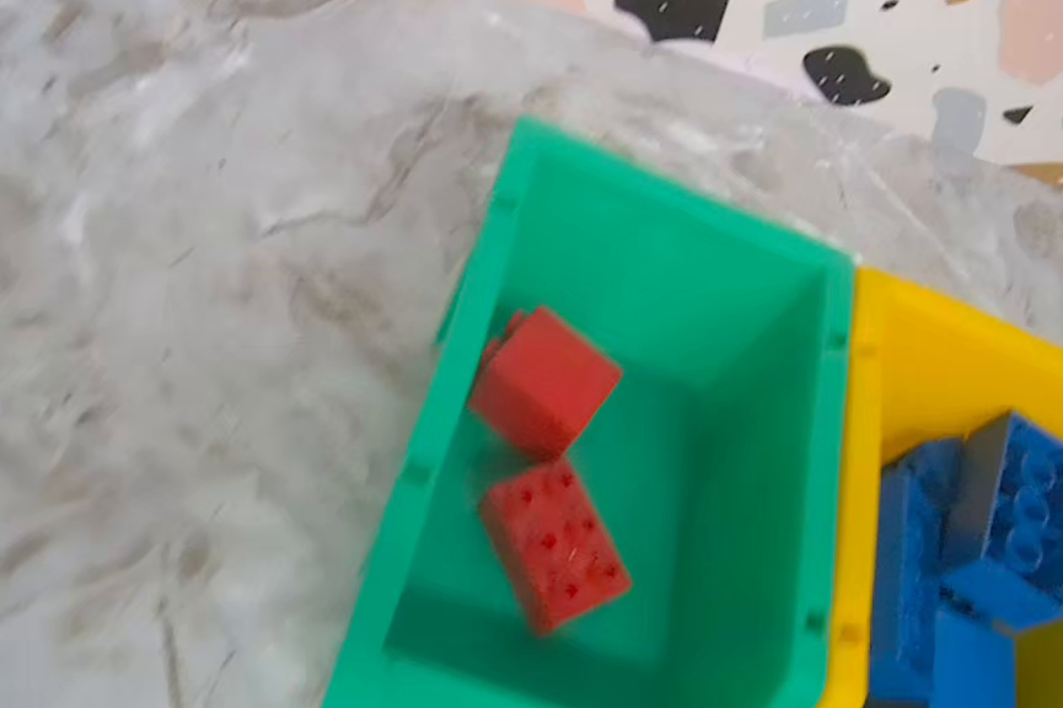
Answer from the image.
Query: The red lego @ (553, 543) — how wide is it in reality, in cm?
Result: 3.5 centimetres
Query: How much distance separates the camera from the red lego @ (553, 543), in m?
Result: 0.273 metres
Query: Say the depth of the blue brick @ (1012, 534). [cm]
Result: 27.6 centimetres
